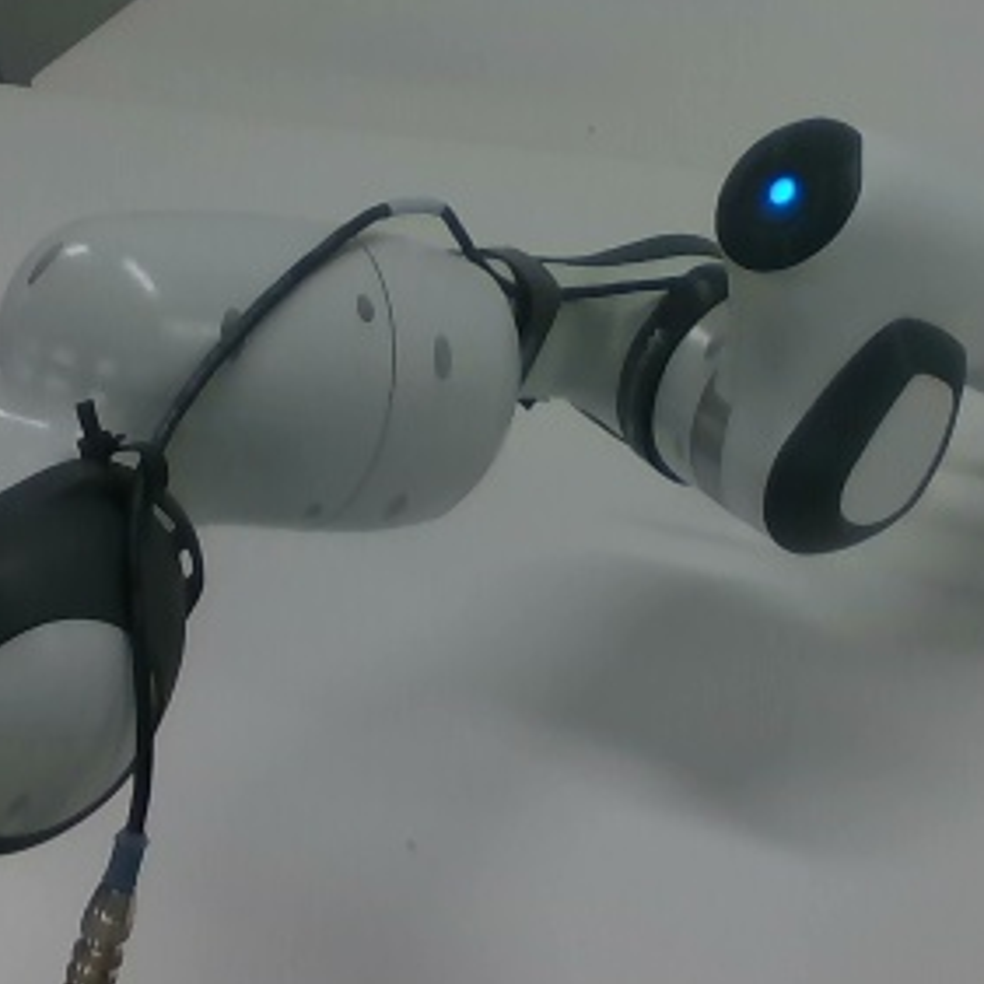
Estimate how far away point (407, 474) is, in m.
0.718
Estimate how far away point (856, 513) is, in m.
0.874
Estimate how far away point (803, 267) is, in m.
0.836
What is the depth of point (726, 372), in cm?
87.8
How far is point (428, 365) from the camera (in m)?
0.711
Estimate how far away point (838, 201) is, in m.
0.834
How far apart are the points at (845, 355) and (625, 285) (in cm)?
11.9
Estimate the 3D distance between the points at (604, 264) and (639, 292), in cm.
2.3
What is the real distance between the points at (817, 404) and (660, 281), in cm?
11.0
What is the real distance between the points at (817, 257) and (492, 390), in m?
0.168
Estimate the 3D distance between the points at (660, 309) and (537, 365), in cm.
6.1
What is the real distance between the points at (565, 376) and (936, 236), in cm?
17.4
